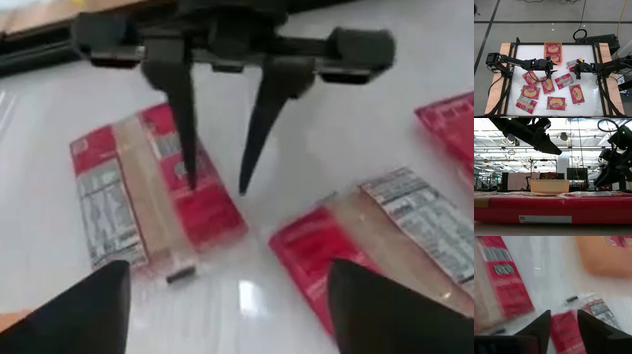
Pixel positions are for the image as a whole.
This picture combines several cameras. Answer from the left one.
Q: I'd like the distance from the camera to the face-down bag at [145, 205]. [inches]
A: 12.9 inches
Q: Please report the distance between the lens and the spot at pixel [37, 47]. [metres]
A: 0.530 metres
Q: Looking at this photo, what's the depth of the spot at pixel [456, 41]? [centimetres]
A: 40.9 centimetres
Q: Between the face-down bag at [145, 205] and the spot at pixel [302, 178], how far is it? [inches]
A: 4.4 inches
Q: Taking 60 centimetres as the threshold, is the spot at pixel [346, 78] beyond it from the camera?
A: No
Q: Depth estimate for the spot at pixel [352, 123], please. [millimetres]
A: 365 millimetres
